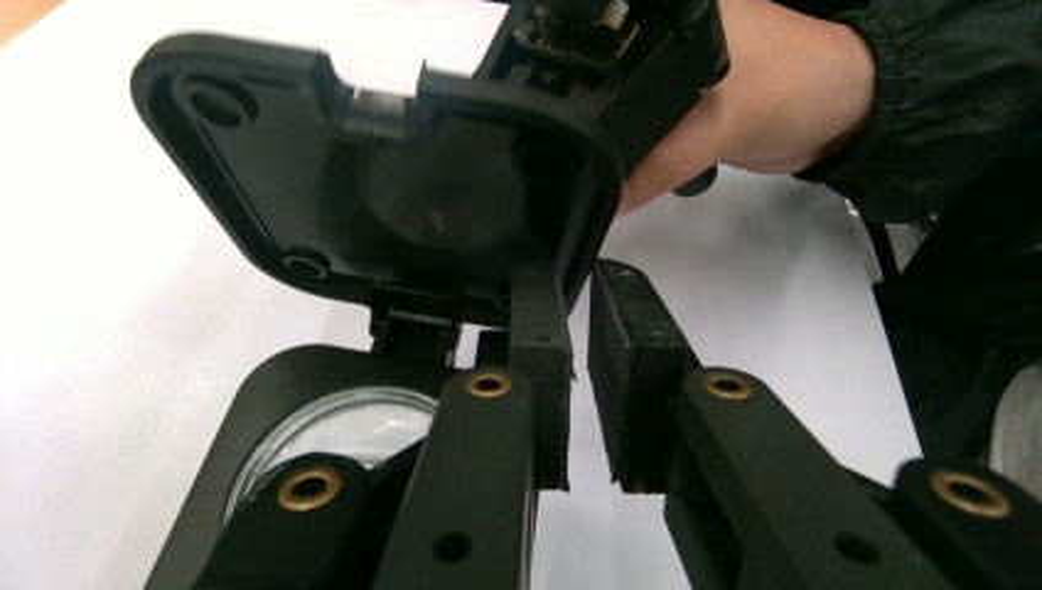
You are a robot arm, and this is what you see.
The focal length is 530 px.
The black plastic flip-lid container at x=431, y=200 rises 15.0 centimeters from the work surface.
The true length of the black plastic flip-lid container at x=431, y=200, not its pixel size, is 8.7 centimeters.
